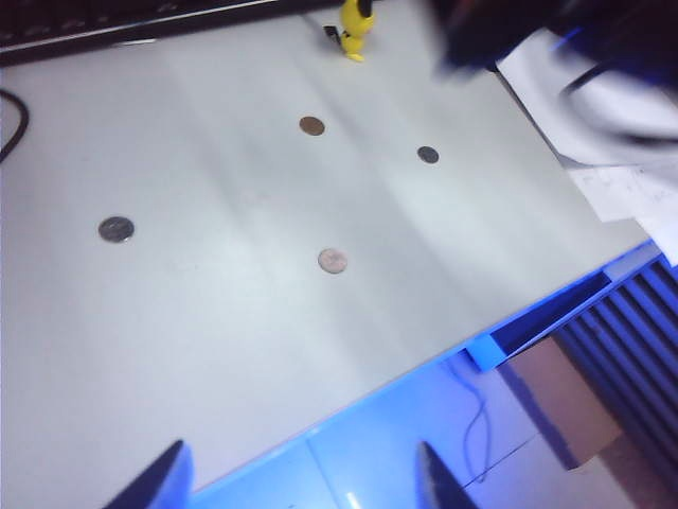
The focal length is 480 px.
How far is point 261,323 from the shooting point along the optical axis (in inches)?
10.96

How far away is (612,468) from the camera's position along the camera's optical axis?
3.891 ft

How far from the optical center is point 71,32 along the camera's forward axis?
341 millimetres

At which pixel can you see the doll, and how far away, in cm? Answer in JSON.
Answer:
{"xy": [355, 25], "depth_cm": 42.0}

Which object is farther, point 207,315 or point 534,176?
point 534,176

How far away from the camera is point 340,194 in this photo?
35.0 cm

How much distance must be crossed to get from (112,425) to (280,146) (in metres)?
0.217

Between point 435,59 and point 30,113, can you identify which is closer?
point 30,113

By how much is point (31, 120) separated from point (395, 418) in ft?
3.157

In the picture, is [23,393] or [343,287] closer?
[23,393]

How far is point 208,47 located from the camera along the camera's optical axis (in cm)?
40.0

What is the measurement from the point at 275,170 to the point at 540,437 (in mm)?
1105

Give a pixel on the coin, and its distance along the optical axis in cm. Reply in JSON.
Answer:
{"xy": [309, 126], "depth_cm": 38.1}

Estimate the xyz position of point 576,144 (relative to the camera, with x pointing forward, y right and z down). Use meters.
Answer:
(0.466, 0.220, -0.107)

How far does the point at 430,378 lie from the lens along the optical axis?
117.9 cm

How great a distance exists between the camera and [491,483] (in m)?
1.085

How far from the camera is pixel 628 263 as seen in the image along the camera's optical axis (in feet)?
2.857

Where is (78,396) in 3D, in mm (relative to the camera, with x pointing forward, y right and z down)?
(234, -130, 68)

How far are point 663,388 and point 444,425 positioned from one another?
50.2 cm
